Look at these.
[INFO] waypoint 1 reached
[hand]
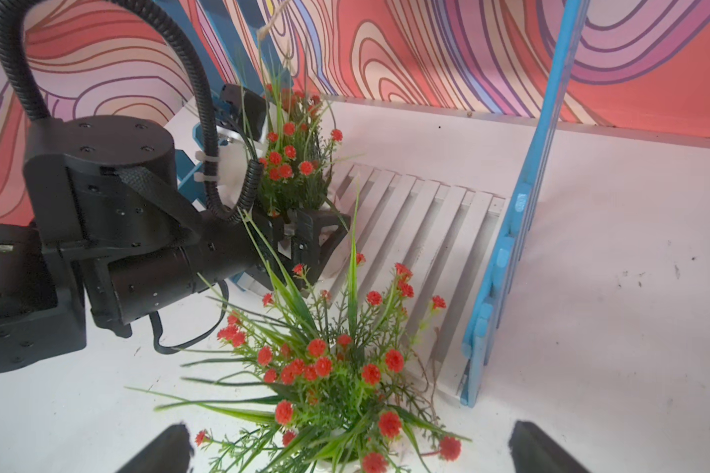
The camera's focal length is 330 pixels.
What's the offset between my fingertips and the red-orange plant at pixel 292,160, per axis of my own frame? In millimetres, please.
left: 58, up: 25, forward: 228
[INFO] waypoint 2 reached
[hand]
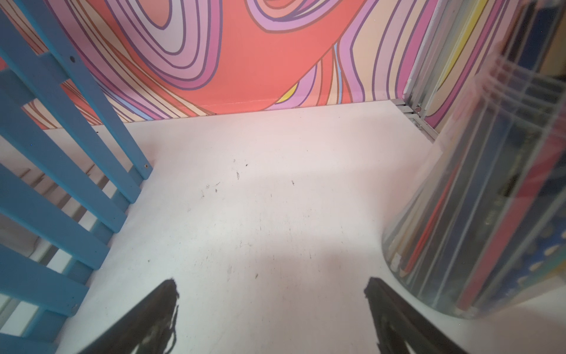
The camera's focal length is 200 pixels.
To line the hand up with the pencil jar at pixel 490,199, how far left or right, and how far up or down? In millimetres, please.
right: 113, up: 31
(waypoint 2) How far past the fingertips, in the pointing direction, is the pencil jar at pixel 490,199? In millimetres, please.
27
